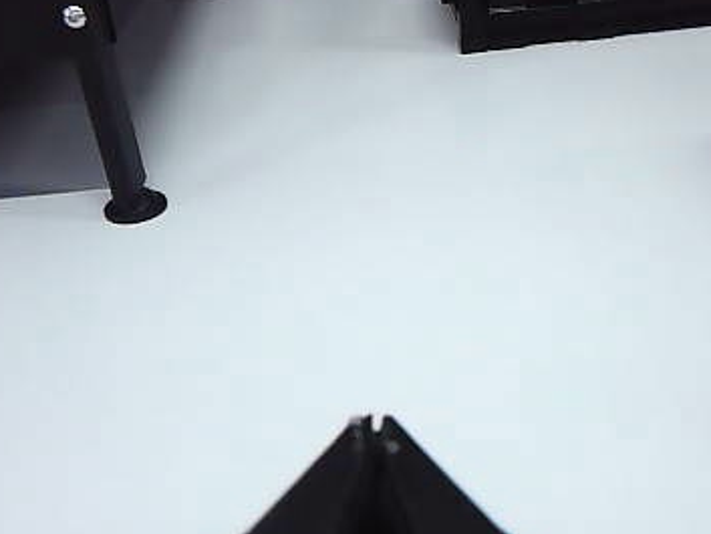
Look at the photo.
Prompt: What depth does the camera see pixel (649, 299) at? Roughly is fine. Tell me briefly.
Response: 33 cm from the camera.

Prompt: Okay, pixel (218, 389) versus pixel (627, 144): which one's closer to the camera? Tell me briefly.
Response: I'd say pixel (218, 389).

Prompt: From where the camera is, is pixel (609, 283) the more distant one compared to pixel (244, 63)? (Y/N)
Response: N

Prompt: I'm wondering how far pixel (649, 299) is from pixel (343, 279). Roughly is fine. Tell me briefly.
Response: Somewhere around 11 cm.

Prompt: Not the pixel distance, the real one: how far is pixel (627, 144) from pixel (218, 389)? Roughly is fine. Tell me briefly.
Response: I get 24 cm.

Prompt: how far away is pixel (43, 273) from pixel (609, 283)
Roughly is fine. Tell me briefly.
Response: Just about 23 cm.

